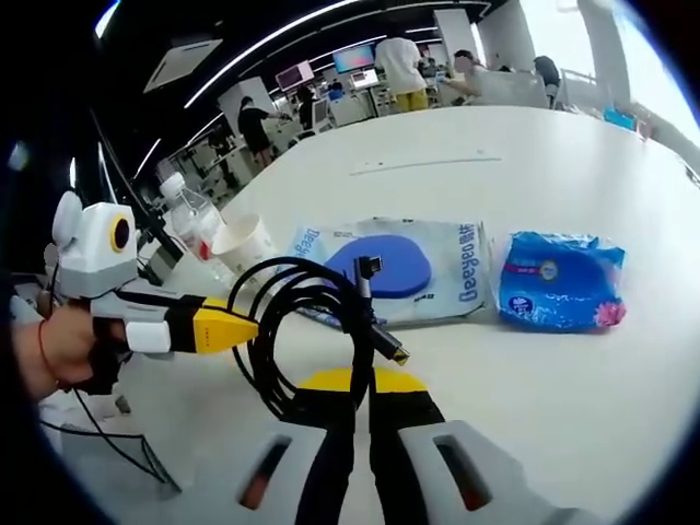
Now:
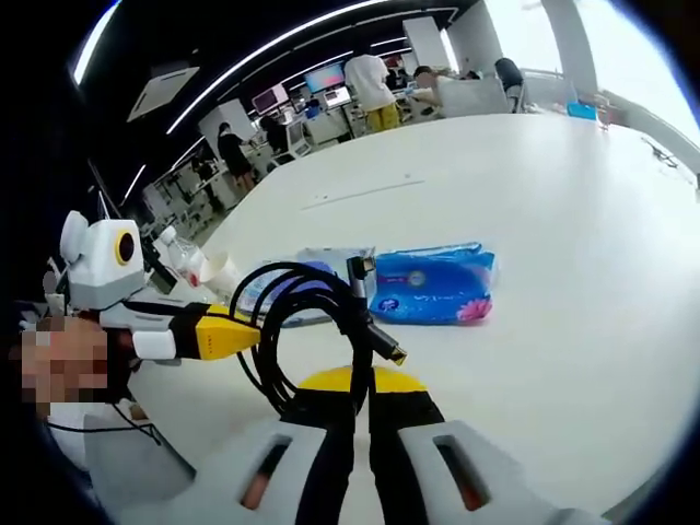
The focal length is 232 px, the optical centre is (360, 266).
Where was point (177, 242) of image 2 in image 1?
[185, 195]
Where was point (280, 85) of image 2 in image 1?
[306, 63]
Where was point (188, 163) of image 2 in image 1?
[205, 139]
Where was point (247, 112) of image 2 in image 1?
[269, 90]
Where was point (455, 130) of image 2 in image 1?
[510, 117]
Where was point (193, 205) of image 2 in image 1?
[206, 180]
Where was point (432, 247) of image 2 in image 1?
[541, 234]
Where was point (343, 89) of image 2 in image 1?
[372, 71]
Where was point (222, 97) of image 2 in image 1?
[244, 74]
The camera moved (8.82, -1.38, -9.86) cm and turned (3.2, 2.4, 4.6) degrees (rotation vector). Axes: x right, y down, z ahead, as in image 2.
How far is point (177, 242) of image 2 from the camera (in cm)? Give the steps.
In image 1: (185, 195)
Lens distortion: too large to triangulate
Depth ≈ 30.0 cm
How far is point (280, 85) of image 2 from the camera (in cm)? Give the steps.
In image 1: (306, 63)
Lens distortion: too large to triangulate
Depth ≈ 248.1 cm
